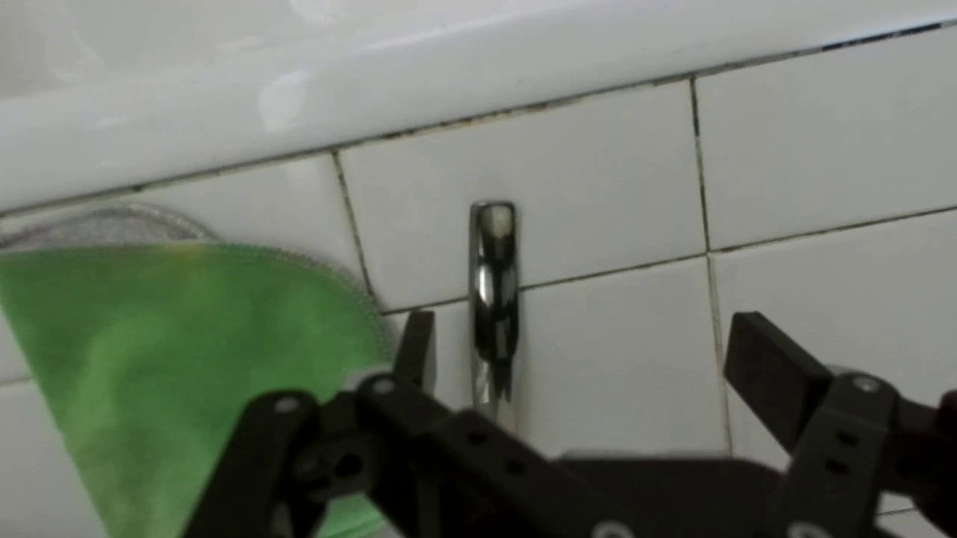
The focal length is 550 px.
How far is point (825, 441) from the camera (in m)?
0.090
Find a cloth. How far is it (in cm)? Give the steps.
Location: (194, 351)
Edge pixels: (51, 412), (342, 276)
Size in the image = sqrt((342 - 51)**2 + (412 - 276)**2) = 321 px
True size ~ 9.8 cm
Depth = focal length * true size / size in the image = 550 * 9.8 / 321 = 16.8 cm
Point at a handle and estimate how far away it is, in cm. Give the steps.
Location: (494, 279)
Edge pixels: (491, 201), (497, 406)
Size in the image = sqrt((497 - 491)**2 + (406 - 201)**2) = 205 px
True size ~ 6.9 cm
Depth = focal length * true size / size in the image = 550 * 6.9 / 205 = 18.5 cm
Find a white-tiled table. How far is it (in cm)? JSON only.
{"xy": [620, 351], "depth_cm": 18.6}
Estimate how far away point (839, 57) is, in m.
0.164
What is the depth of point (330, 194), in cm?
17.2
